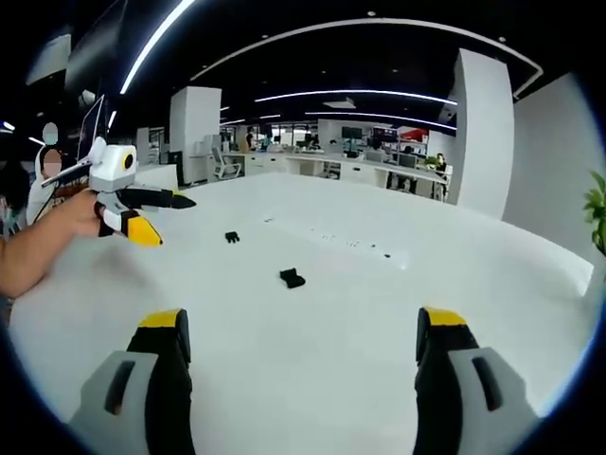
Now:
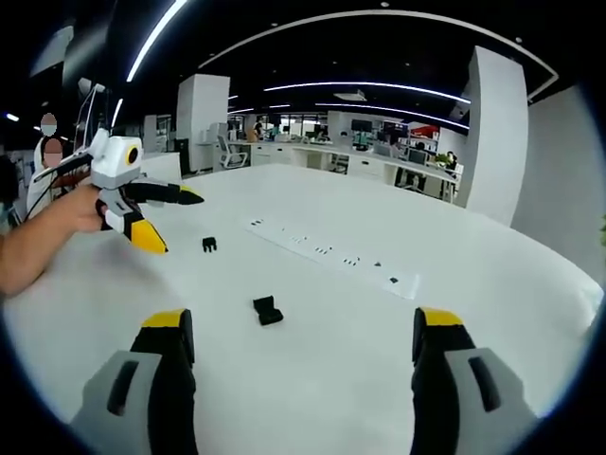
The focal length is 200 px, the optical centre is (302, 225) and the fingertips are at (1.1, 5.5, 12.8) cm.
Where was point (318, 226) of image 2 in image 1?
[322, 221]
